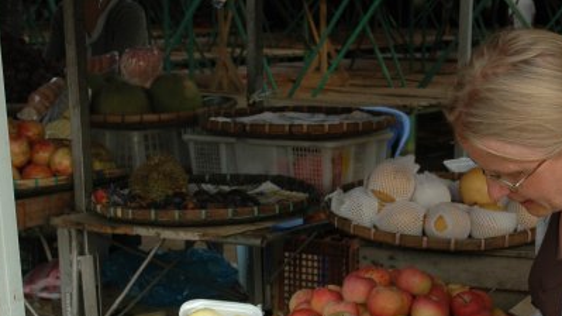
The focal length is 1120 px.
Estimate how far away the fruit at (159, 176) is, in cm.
322.0
